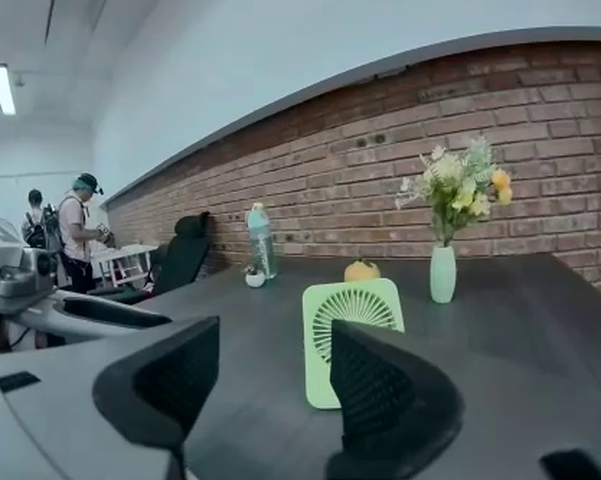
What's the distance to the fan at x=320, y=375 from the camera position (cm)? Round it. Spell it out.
Twenty-seven centimetres.
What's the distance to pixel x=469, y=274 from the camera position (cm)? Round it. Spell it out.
Fifty-five centimetres.
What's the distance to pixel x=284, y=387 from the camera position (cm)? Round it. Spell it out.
Thirty centimetres.
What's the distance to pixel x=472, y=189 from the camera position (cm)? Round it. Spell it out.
Thirty-two centimetres.
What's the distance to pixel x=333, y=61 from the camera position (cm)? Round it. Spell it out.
Sixty-one centimetres.
